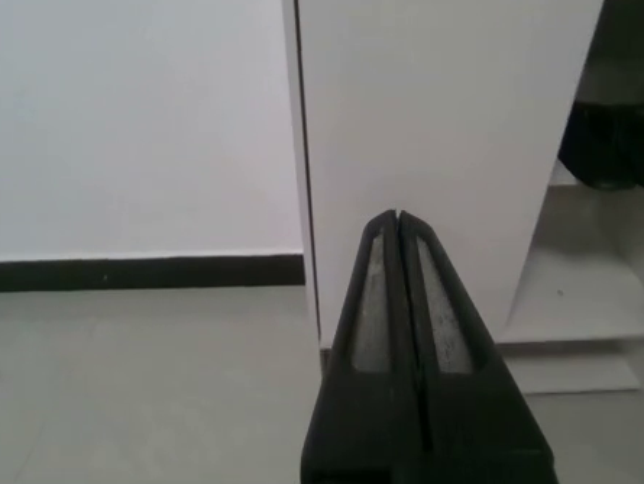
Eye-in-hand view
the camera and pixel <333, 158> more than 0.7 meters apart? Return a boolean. false
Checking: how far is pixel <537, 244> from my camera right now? 0.756 meters from the camera.
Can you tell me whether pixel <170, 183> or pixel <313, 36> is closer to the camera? Pixel <313, 36> is closest.
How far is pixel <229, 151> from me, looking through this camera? Around 0.742 meters.
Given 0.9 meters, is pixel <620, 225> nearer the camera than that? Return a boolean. true
